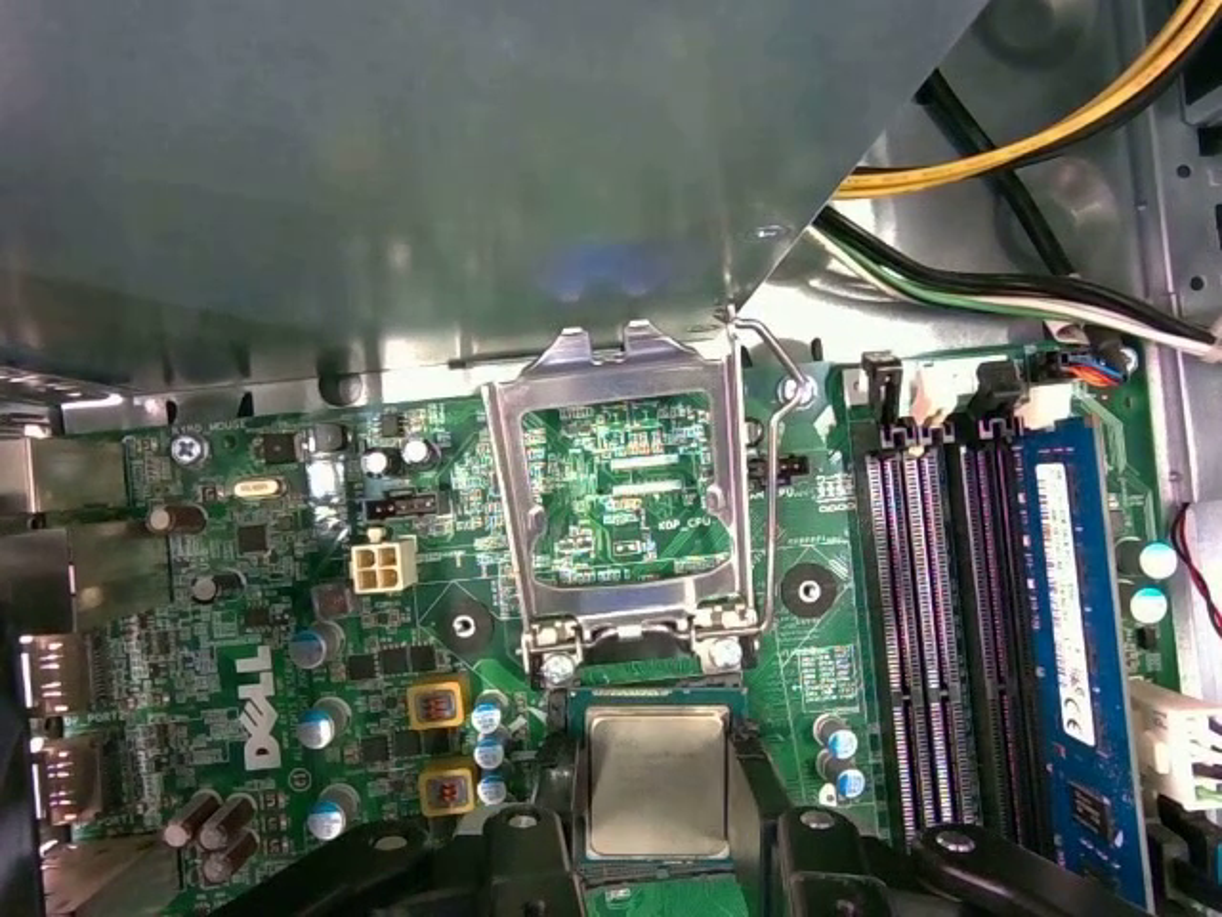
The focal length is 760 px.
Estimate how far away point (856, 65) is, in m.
0.058
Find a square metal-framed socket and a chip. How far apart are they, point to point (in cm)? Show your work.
Square metal-framed socket: at (566, 619), depth ≈ 16.0 cm
Chip: at (252, 535), depth ≈ 16.3 cm
Difference in the image plane ≈ 7.1 cm
Depth difference = 16.3 − 16.0 = 0.3 cm
Distance = √(difference in the image plane² + depth difference²) = √(7.1² + 0.3²) = 7.1 cm
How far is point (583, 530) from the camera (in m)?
0.165
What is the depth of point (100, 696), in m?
0.162
